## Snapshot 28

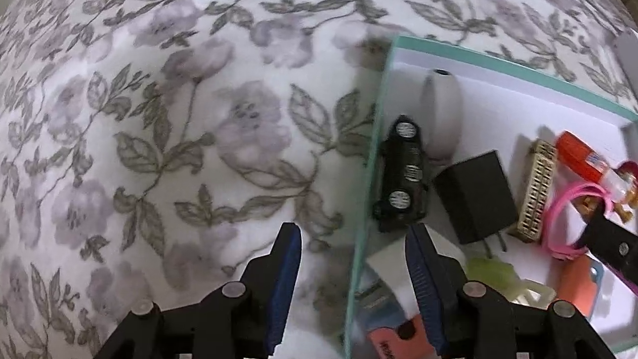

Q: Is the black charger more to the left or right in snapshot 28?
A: right
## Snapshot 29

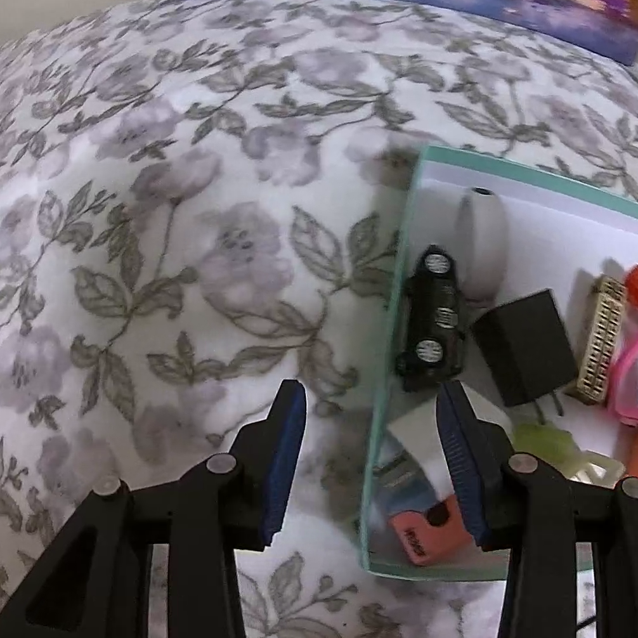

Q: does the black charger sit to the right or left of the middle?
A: right
